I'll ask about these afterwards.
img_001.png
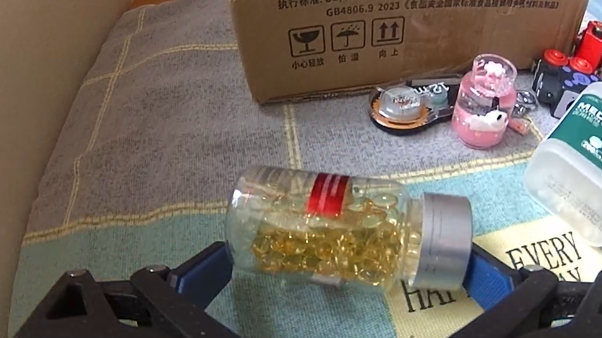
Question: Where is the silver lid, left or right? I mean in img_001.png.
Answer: Right.

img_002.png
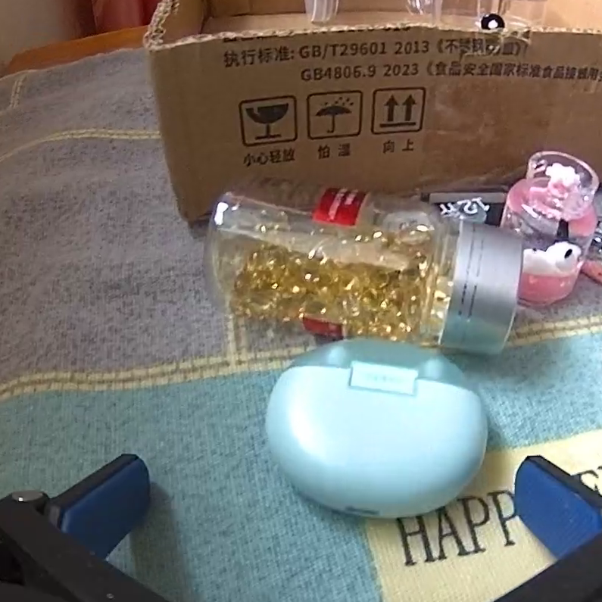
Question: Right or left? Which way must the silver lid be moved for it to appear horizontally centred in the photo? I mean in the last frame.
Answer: Left.

